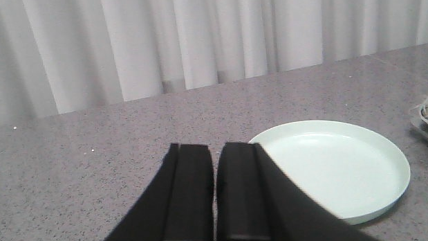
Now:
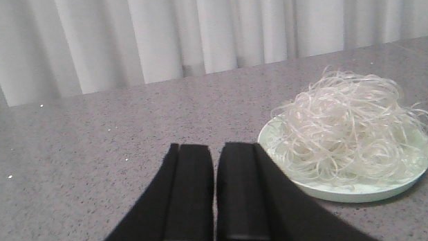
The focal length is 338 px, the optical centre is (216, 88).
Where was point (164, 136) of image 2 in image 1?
[143, 159]
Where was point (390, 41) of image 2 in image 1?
[367, 53]
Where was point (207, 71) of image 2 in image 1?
[188, 87]
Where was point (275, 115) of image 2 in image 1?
[257, 132]
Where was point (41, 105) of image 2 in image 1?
[15, 127]
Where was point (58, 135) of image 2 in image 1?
[31, 160]
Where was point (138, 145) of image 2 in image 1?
[116, 169]
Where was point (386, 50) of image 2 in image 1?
[364, 63]
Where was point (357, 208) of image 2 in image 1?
hidden
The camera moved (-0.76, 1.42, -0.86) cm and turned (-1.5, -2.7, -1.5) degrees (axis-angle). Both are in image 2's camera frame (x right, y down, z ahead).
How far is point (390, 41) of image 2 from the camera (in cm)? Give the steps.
Same point in image 1: (367, 53)
Lens distortion: small
Corrected for the turn = (367, 53) rotated by (1.5, 2.7, 1.5) degrees = (388, 47)
Parallax in y = 47 − 41 = 6 px, too small to triangulate
Estimated depth ≈ 74.0 cm
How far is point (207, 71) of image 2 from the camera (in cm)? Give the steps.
Same point in image 1: (188, 87)
Lens distortion: small
Corrected for the turn = (188, 87) rotated by (1.5, 2.7, 1.5) degrees = (204, 78)
Parallax in y = 78 − 71 = 7 px, too small to triangulate
Estimated depth ≈ 72.1 cm
